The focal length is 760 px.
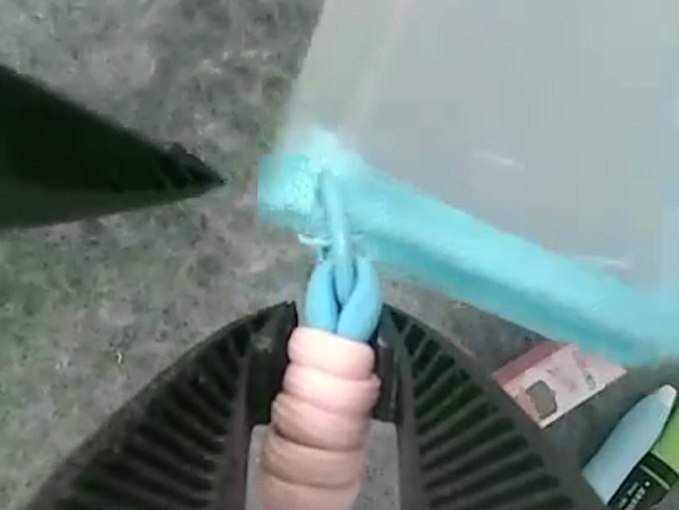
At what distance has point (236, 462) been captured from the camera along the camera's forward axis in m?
0.103

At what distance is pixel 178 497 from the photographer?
91 mm

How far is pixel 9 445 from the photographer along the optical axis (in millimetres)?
211

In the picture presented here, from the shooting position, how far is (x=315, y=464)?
0.118m

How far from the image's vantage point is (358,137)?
22.0cm

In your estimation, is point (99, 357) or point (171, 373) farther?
point (99, 357)

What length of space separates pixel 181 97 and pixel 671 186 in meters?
0.152

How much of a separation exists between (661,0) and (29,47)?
192 mm

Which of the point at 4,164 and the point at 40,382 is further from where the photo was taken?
the point at 40,382

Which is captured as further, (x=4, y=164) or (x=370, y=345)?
(x=370, y=345)

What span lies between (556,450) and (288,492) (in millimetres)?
43

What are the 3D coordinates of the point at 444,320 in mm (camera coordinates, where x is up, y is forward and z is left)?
(-19, 225, -31)

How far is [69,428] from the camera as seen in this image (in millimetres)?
213

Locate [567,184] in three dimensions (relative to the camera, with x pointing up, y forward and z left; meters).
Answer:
(0.022, 0.232, -0.070)

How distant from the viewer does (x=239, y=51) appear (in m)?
0.214

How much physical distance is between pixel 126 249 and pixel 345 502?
11.6 cm

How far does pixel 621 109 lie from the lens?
234 millimetres

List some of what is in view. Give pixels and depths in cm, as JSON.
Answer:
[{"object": "pink eraser", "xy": [559, 382], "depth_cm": 21.5}, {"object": "blue pen", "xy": [629, 442], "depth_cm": 22.4}]
